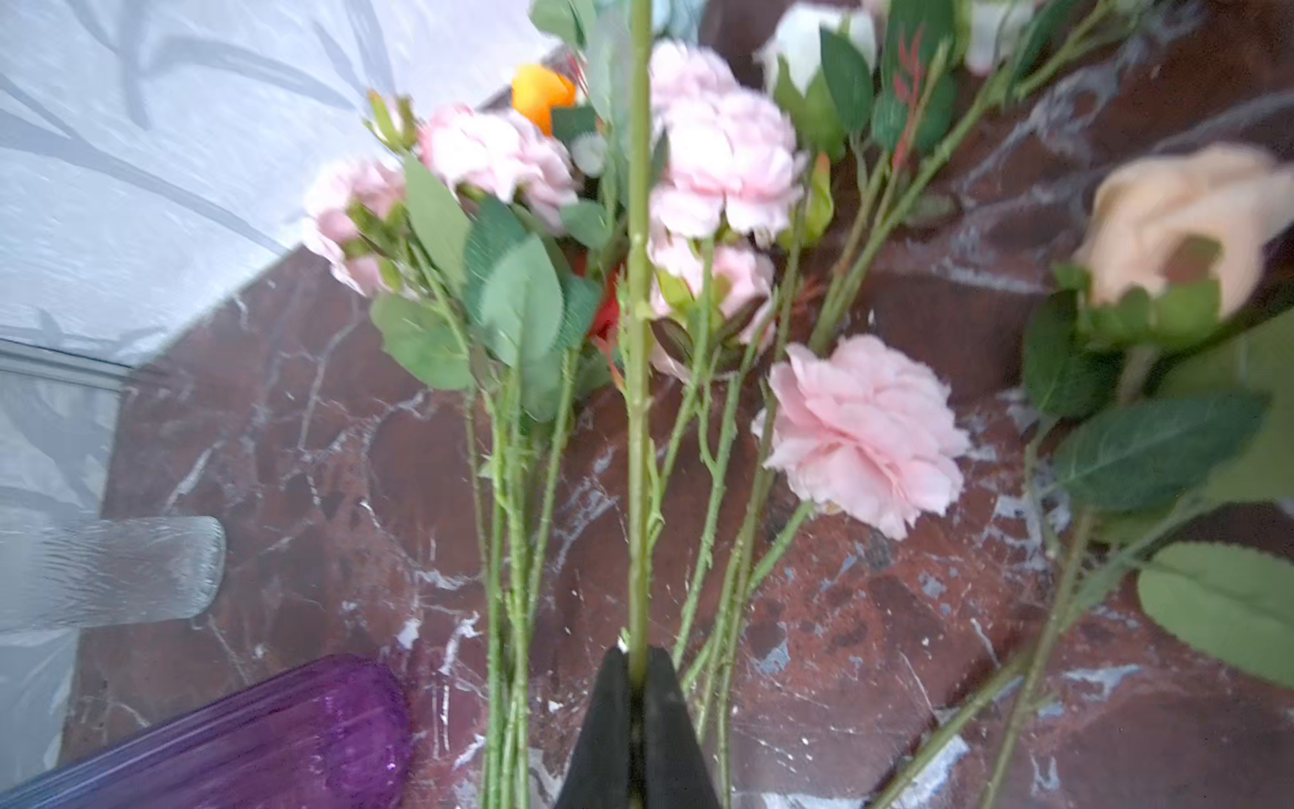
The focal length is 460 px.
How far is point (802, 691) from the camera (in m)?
0.195
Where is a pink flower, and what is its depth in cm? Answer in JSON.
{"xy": [734, 166], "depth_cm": 17.4}
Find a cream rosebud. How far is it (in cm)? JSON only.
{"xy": [1129, 245], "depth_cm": 14.7}
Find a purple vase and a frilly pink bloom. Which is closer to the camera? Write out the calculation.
Purple vase: at (303, 739), depth ≈ 23.8 cm
Frilly pink bloom: at (869, 442), depth ≈ 16.0 cm
Depths: 16.0 < 23.8
Answer: frilly pink bloom
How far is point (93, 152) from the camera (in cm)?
39.4
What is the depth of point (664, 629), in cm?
22.7
